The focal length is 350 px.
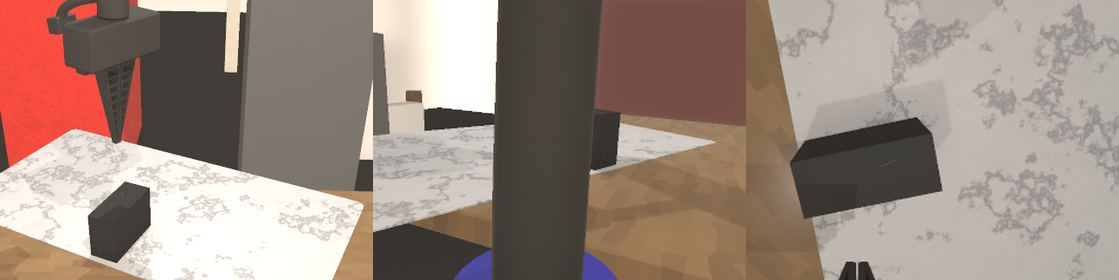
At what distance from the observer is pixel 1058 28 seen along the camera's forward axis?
1.129 feet

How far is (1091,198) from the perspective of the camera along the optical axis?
15.43 inches

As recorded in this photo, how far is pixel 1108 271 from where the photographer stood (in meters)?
0.416

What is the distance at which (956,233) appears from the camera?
0.372 meters

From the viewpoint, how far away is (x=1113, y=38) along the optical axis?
357mm

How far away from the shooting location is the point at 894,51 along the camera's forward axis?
0.317 metres

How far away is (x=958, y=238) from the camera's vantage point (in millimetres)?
374

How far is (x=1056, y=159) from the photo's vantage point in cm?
37.4

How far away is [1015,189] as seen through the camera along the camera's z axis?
37.4cm
